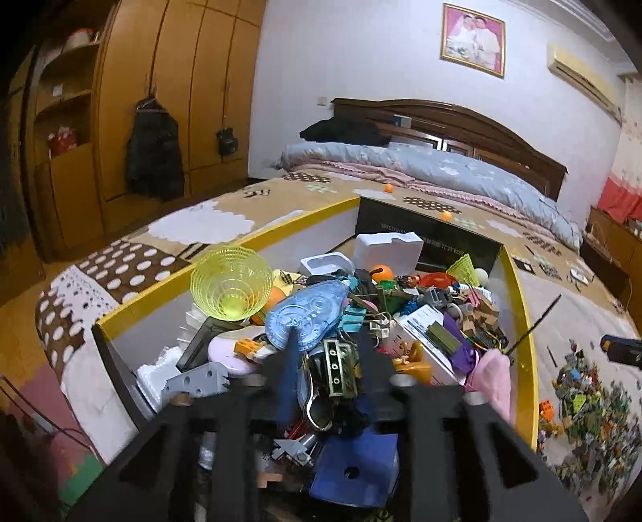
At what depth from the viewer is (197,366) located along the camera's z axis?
5.72 inches

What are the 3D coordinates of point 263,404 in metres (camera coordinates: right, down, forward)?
(-0.019, 0.042, 0.067)

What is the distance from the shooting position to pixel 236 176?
7.376ft

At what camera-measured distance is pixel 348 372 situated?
12.5cm

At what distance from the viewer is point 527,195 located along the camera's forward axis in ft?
3.445

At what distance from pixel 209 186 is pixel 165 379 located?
86.27 inches

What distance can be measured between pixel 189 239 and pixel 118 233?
135.2cm

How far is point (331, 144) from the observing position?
130.4cm

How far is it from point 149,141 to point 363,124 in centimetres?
146.6

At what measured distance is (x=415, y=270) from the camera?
43.6 cm

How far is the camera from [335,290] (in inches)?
7.64

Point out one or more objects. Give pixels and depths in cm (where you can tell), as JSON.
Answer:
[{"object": "clear blue tape dispenser", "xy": [309, 313]}, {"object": "yellow-green plastic basket", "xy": [231, 281], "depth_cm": 17.9}, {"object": "yellow box", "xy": [309, 231], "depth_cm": 38.2}]

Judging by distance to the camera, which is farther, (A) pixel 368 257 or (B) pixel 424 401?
(A) pixel 368 257

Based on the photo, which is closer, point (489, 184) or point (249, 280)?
point (249, 280)

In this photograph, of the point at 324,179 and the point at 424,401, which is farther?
the point at 324,179

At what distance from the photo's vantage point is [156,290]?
184 millimetres

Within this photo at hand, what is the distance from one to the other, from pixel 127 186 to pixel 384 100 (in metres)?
2.041

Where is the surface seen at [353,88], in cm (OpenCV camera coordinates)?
(23.6, -154.7, 167.6)
